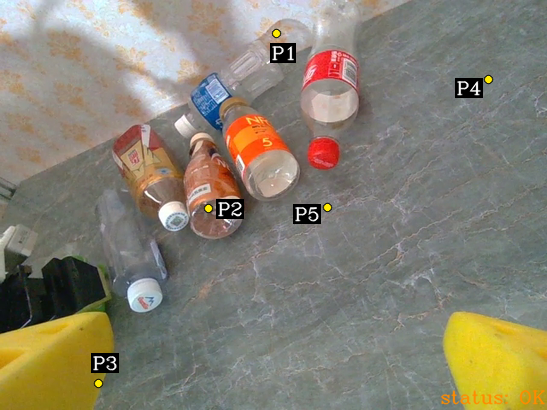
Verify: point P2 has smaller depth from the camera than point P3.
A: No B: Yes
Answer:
A
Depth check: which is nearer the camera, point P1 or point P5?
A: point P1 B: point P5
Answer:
B
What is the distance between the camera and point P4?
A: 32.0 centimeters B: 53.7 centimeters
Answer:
A
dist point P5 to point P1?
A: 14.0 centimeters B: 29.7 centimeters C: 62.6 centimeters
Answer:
B
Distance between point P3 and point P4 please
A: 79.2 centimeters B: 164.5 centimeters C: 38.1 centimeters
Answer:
C
